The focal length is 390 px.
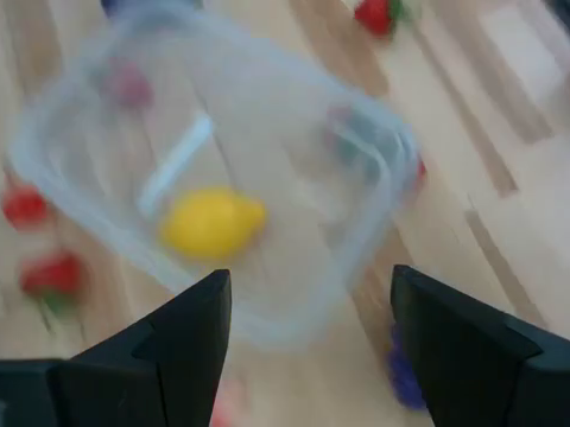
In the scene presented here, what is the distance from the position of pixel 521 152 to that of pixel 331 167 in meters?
0.132

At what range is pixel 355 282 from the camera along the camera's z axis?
0.798 ft

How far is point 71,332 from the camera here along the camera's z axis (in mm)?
235

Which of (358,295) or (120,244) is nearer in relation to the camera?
(120,244)

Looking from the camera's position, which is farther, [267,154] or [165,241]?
[267,154]

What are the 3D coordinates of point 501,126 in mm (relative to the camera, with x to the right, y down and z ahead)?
(152, -61, 274)

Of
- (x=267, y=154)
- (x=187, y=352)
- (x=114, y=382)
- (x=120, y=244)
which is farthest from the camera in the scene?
(x=267, y=154)

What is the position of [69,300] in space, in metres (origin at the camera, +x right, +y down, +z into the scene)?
(-0.133, 0.054, 0.231)

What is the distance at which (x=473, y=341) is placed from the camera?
69mm

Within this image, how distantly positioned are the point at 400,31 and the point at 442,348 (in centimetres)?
28.1

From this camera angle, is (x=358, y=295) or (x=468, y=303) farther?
(x=358, y=295)

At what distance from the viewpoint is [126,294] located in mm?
242

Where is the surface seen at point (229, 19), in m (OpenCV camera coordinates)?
(-0.044, -0.153, 0.302)

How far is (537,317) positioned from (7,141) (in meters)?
0.377

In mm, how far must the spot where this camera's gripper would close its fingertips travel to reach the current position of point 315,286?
137

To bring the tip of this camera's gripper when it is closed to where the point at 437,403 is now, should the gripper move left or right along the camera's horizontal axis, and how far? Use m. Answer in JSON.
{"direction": "right", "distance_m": 0.026}

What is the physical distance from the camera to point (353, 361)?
0.230 metres

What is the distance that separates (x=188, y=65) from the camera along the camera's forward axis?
0.952ft

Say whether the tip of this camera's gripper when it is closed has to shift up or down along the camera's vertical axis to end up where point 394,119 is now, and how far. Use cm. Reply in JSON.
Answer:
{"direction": "up", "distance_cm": 6.5}

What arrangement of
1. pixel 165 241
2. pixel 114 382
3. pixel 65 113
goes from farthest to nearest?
1. pixel 165 241
2. pixel 65 113
3. pixel 114 382

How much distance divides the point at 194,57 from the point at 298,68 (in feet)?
0.434

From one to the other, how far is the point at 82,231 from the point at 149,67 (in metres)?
0.134

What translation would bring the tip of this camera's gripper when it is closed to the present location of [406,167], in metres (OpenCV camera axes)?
(0.048, -0.041, 0.066)

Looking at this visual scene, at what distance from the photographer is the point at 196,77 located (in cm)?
28.7

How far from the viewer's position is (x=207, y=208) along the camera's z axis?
218 millimetres

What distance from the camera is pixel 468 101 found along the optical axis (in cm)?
28.0

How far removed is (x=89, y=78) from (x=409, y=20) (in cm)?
23.7
